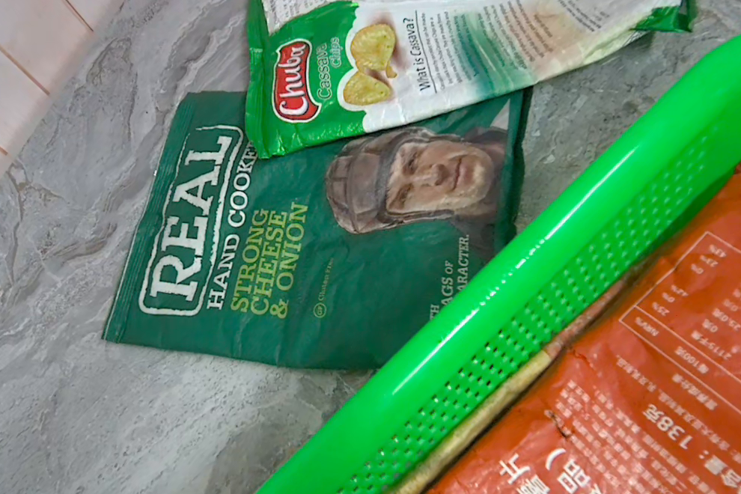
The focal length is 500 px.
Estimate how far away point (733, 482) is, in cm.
19.2
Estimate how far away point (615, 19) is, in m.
0.313
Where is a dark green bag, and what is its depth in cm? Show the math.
Position in the image: (299, 259)
Opposite edges: (316, 146), (316, 366)
Size in the image = 366 − 146 = 220 px
Physical size ≈ 13.8 cm
Distance from the camera = focal length × physical size / size in the image = 500 × 13.8 / 220 = 31.4 cm
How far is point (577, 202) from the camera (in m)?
0.190
